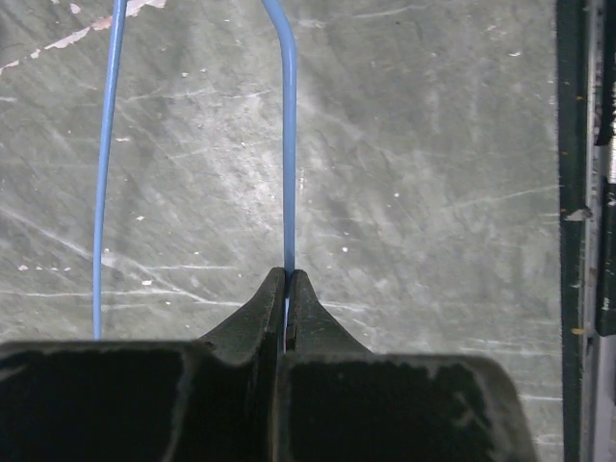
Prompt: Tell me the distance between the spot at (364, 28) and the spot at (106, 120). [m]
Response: Roughly 0.13 meters.

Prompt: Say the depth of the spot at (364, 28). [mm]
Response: It's 163 millimeters away.

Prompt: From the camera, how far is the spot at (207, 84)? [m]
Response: I'd estimate 0.18 meters.

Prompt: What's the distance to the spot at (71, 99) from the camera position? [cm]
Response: It's about 19 centimeters away.

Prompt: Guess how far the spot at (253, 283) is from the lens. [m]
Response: Depth: 0.24 meters.

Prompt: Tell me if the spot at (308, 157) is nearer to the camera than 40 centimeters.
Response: yes

